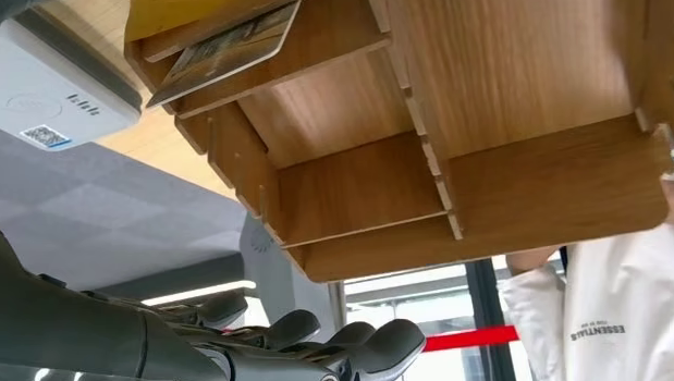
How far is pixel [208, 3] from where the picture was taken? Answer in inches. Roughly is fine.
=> approx. 7in
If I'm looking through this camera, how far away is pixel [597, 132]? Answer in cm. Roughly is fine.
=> approx. 26cm
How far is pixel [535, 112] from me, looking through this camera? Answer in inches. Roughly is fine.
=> approx. 10in
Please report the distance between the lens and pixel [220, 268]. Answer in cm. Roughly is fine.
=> approx. 366cm
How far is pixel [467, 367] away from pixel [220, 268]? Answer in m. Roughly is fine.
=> approx. 2.05m
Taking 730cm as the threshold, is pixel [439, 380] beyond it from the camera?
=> no
